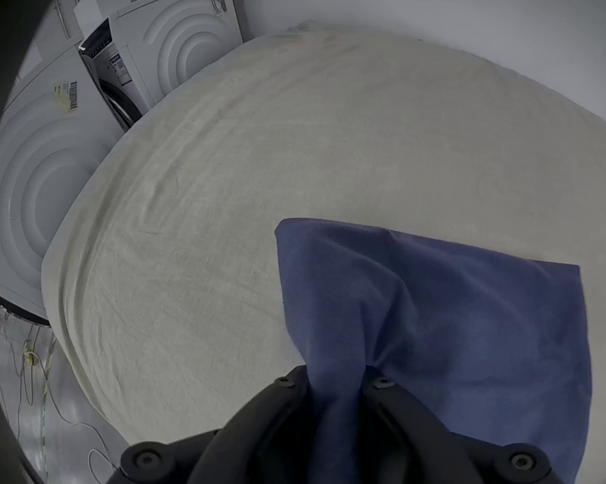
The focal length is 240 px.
[INFO] lens-to-point at 266,243 distance: 206 mm
[INFO] the point at 478,154 distance from lens: 222 mm
[INFO] closest to lens, the point at 504,135 or the point at 511,331: The point at 511,331
[INFO] the point at 193,85 z distance from camera: 475 mm
[INFO] measured distance the point at 234,95 to the point at 478,154: 402 mm
[INFO] proximity winner the point at 234,95 vs the point at 176,291: The point at 176,291
